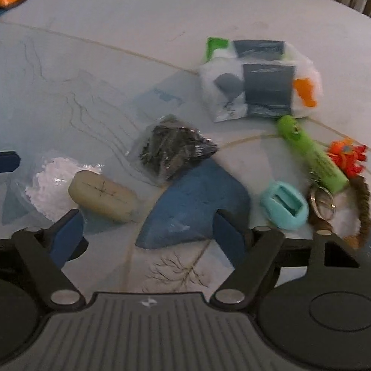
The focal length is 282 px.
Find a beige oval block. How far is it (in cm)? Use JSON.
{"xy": [102, 195], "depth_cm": 19.4}
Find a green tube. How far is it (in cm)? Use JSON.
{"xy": [314, 155], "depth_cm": 19.5}
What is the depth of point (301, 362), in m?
0.033
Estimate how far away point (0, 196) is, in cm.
23.5
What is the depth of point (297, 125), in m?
0.215
